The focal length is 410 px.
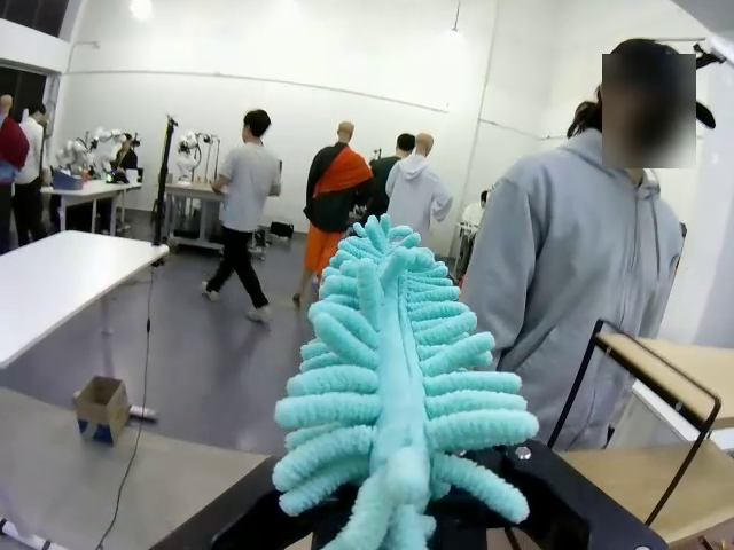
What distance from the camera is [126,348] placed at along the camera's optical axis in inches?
100.94

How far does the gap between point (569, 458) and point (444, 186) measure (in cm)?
303.0

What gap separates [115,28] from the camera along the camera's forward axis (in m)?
4.575

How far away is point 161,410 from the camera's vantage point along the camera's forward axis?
2.045 metres

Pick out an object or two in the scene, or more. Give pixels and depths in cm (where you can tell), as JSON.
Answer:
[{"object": "fluffy turquoise duster", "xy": [396, 378]}, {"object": "top board", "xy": [665, 384], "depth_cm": 32.1}]

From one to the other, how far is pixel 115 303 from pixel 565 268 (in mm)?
3632

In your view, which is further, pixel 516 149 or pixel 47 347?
pixel 516 149

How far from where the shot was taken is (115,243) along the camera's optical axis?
64.58 inches

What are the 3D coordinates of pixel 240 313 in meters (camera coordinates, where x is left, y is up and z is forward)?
(1.217, -0.151, 3.591)

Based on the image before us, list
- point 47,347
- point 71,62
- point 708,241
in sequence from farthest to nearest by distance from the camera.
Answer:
point 71,62
point 47,347
point 708,241

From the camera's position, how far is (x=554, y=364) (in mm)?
676

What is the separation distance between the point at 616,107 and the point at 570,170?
0.463ft

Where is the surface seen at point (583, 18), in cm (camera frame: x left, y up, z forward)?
(-286.3, 383.4, 430.5)

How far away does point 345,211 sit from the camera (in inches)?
145.29

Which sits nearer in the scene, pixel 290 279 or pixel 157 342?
pixel 157 342

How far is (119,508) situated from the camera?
4.357 feet

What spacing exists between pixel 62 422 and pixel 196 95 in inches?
206.28

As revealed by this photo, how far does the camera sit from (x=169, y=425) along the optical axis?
6.413ft
